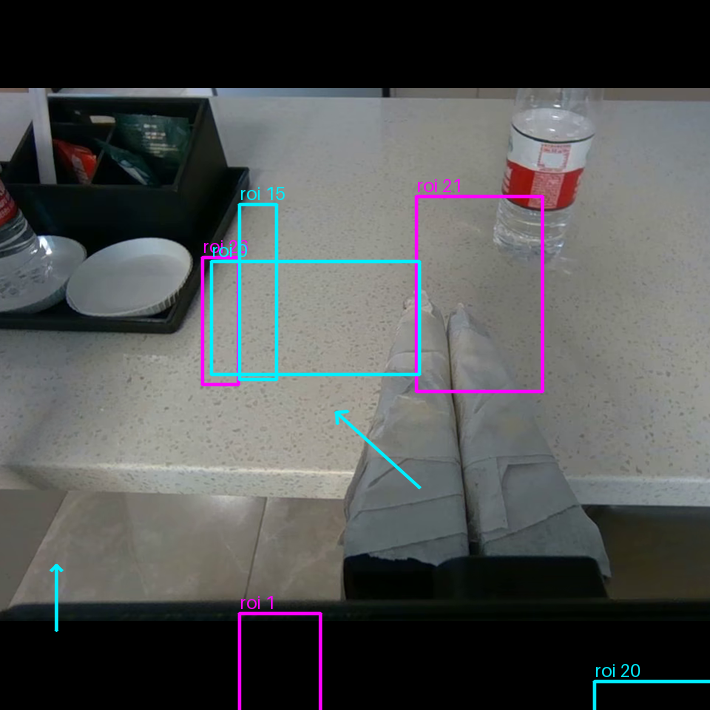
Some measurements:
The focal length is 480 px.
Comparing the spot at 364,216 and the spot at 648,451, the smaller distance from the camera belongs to the spot at 648,451.
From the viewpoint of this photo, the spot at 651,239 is 43 centimeters away.
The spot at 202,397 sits 34 centimeters from the camera.
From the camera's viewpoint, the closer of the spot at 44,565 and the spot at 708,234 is the spot at 708,234.
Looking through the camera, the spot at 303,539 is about 101 centimeters away.
